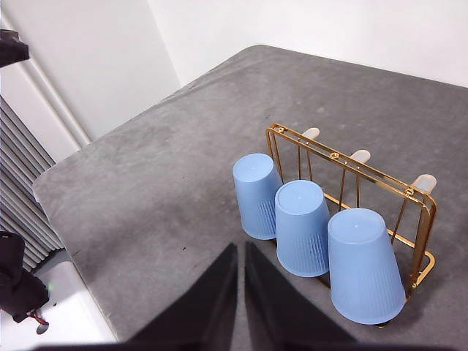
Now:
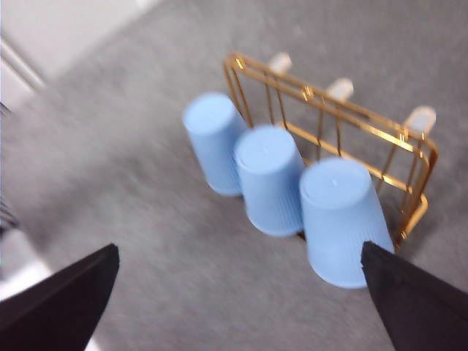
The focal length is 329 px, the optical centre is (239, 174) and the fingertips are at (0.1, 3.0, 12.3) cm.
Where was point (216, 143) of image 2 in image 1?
[257, 191]
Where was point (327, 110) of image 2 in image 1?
[349, 167]
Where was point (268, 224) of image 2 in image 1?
[296, 265]
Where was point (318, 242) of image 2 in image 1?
[342, 278]
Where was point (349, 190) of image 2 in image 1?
[368, 231]
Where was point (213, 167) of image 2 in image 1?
[251, 213]
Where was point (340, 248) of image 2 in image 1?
[360, 283]
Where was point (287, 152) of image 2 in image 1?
[317, 198]
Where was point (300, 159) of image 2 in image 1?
[327, 209]
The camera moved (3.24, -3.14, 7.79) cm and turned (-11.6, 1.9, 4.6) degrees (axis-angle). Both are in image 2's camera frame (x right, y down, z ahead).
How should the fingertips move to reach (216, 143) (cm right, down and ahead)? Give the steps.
Same point in image 1: (257, 191)
Lens distortion: small
Corrected for the turn = (257, 191) rotated by (11.6, -1.9, -4.6) degrees = (245, 123)
Disparity in x = 245 - 216 = 29 px
Pixels from centre = 245 - 239 = 6 px
Depth = (focal length * move right - pixels from centre * move ahead) / disparity = (329 * 3.24 - 6 * 7.79) / 29 = (1065.96 - 46.74) / 29 = 1019.22 / 29 = 35.1 cm
Right of the camera = (x - centre x) * depth / focal length = (216 - 239) * 35.1 / 329 = -2.5 cm
Down from the camera = (y - centre y) * depth / focal length = (143 - 174) * 35.1 / 329 = -3.3 cm
From the fingertips = (right, down, depth) - fingertips = (-2.5, -3.3, 35.1) - (0.1, 3.0, 12.3) = (-2.6, -6.3, 22.8) cm
Between the fingers? no
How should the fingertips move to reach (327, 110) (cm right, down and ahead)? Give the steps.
Same point in image 1: (349, 167)
Lens distortion: small, but the shift is too small to rely on once the turn is undone
Depth: about 27.9 cm
Right of the camera = (x - centre x) * depth / focal length = (327 - 239) * 27.9 / 329 = 7.5 cm
Down from the camera = (y - centre y) * depth / focal length = (110 - 174) * 27.9 / 329 = -5.4 cm
From the fingertips = (right, down, depth) - fingertips = (7.5, -5.4, 27.9) - (0.1, 3.0, 12.3) = (7.4, -8.4, 15.6) cm
Between the fingers? no
